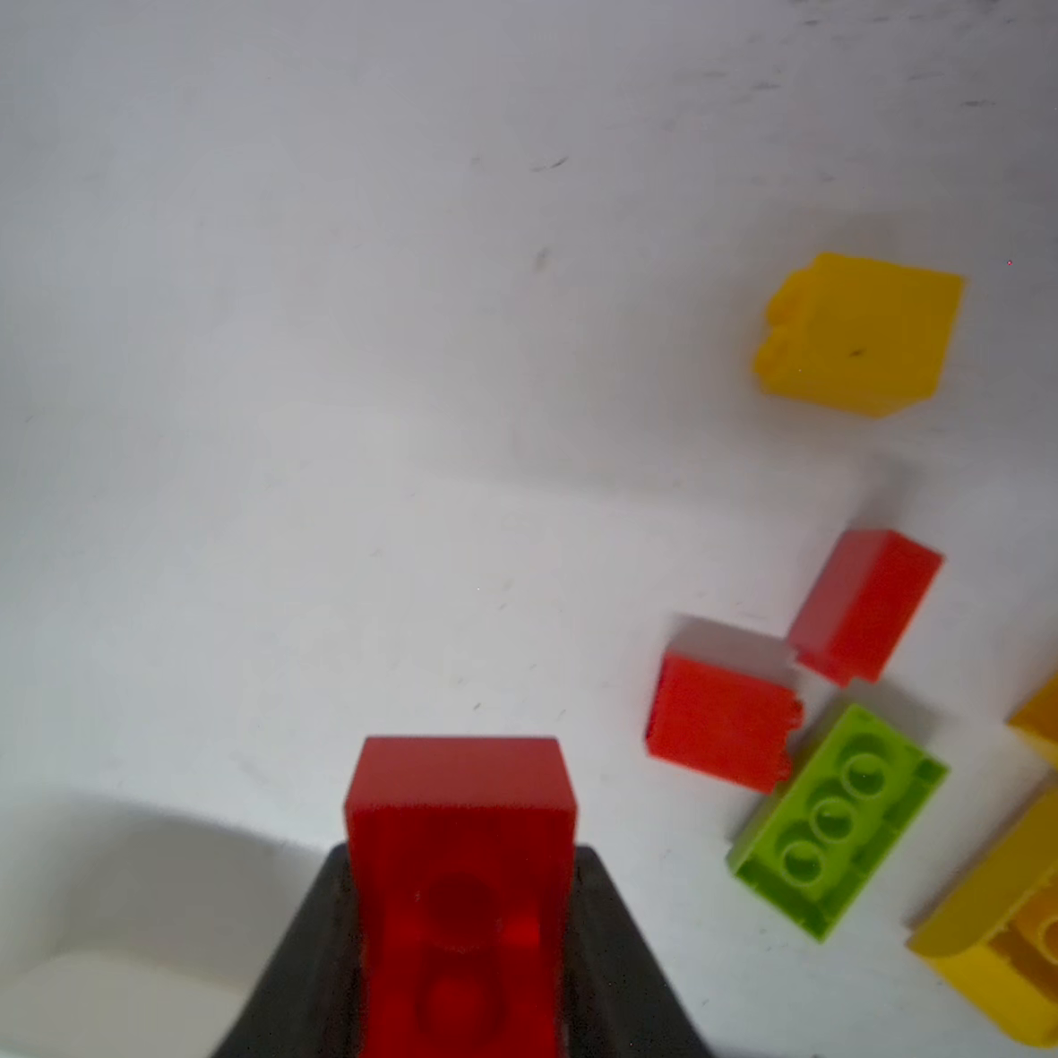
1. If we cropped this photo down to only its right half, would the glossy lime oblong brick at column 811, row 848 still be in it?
Yes.
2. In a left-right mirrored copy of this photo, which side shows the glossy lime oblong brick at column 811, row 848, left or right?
Left.
